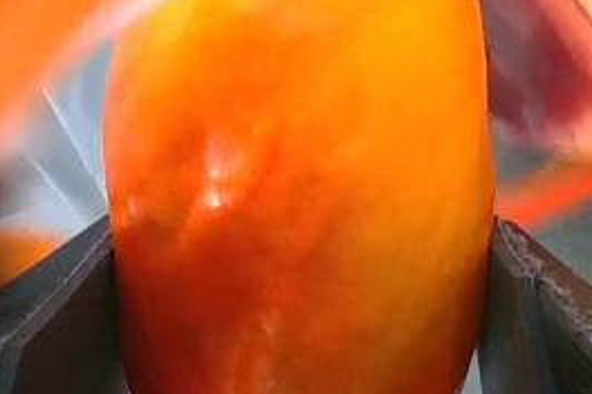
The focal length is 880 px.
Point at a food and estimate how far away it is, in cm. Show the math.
Position in the image: (303, 173)
Edges: (111, 198), (491, 165)
Size in pixels = sqrt((491 - 111)^2 + (198 - 165)^2) = 381 px
True size ≈ 5.1 cm
Distance = focal length * true size / size in pixels = 880 * 5.1 / 381 = 11.8 cm
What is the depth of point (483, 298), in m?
0.13
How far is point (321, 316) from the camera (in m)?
0.11
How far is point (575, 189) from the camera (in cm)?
21.0
